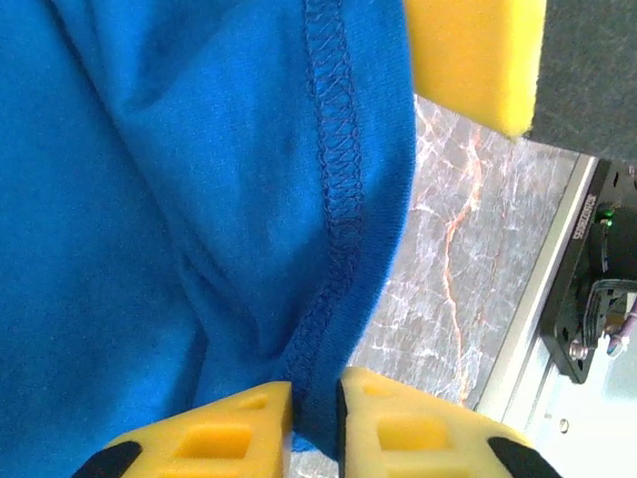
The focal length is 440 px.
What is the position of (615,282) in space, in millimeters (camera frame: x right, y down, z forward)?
(205, 30, 305)

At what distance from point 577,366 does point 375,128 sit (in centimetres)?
29.4

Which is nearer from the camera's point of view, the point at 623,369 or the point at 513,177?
the point at 513,177

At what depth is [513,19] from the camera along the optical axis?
0.063 meters

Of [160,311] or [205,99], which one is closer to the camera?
[205,99]

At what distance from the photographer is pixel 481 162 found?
0.752 ft

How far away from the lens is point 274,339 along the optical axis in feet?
0.329

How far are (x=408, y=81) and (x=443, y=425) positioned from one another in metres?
0.057

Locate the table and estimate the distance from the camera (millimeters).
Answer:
(458, 239), 215 millimeters

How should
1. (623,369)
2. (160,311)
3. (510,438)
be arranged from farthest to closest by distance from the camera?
(623,369), (160,311), (510,438)

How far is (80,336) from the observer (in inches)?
4.07

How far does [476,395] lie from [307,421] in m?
0.172

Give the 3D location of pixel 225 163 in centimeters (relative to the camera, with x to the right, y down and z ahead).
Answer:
(-2.0, -1.6, 9.2)

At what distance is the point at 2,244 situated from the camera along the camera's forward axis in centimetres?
9.3

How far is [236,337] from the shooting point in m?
0.110

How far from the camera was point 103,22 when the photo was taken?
0.302ft

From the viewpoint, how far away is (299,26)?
8.3cm

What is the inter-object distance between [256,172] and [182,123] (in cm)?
1.8
